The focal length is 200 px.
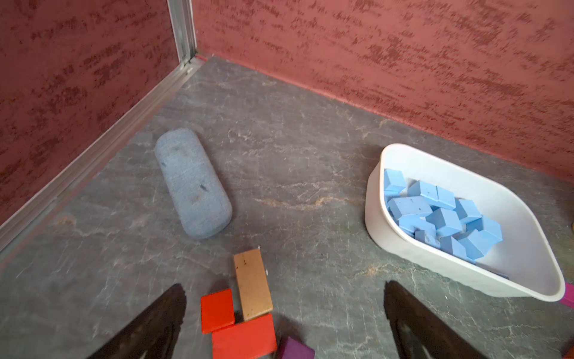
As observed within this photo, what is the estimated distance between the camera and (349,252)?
28.0 cm

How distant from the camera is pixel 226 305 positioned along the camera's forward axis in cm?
19.4

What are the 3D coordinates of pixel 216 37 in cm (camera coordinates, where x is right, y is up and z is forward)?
(-15.7, 30.6, 46.8)

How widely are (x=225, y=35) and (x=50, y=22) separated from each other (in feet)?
0.959

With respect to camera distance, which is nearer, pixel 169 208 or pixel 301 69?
pixel 169 208

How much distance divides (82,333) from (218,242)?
0.448ft

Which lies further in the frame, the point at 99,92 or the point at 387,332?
the point at 99,92

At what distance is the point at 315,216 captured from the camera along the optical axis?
0.985ft

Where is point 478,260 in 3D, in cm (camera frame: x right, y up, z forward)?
(30.4, -12.1, 31.5)

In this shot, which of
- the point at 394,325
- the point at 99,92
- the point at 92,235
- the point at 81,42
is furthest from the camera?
the point at 99,92

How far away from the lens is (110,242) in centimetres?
22.8

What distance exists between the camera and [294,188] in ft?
1.046

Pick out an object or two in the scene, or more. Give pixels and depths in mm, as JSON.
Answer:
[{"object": "wood block", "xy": [253, 283], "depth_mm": 208}]

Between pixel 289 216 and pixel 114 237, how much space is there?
212mm

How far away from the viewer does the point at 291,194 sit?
1.024 feet

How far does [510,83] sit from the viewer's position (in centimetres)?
38.9

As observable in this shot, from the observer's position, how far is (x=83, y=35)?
0.926ft

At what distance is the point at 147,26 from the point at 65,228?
35.6 cm
